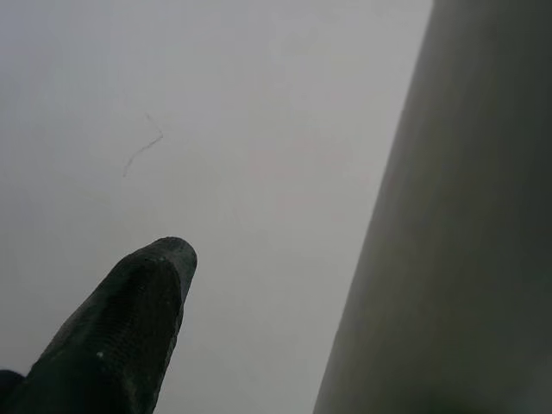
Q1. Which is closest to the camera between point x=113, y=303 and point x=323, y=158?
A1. Point x=113, y=303.

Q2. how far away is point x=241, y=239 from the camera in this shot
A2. ~485 mm.

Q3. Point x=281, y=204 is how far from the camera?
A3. ~472 mm.

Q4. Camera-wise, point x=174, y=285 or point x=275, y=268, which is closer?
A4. Point x=174, y=285.

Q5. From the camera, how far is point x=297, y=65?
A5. ~435 mm.

